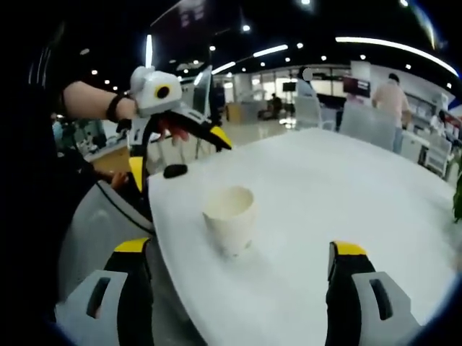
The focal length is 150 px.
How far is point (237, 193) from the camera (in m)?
0.22
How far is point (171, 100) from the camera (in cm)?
21.2
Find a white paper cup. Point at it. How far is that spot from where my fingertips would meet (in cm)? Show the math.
Where the fingertips would meet: at (251, 238), depth ≈ 12.8 cm
White paper cup: at (229, 210), depth ≈ 20.6 cm
Forward = object depth - fingertip depth = 20.6 - 12.8 = 7.8 cm
Right of the fingertips ≈ -2.4 cm
Down from the fingertips ≈ -0.7 cm
Distance = √(forward² + right² + down²) = √(7.8² + (-2.4)² + (-0.7)²) = 8.2 cm
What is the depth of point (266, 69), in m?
4.68
